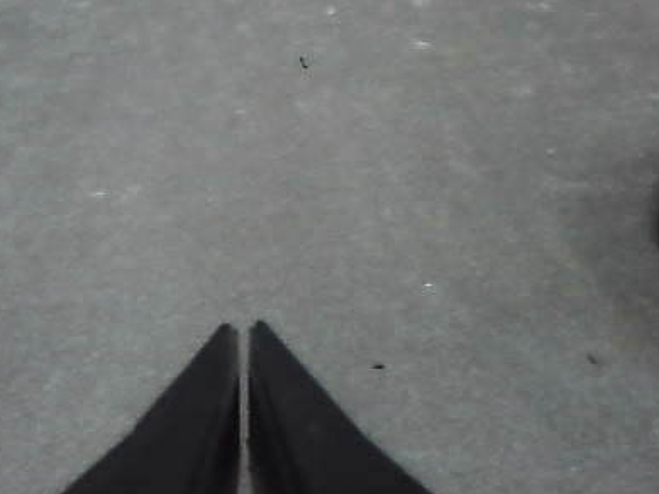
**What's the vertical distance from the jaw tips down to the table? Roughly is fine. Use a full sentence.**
The tool tip's height over the table is 12 centimeters.

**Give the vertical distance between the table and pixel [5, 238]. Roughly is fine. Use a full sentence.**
Pixel [5, 238] is 0 centimeters above the table.

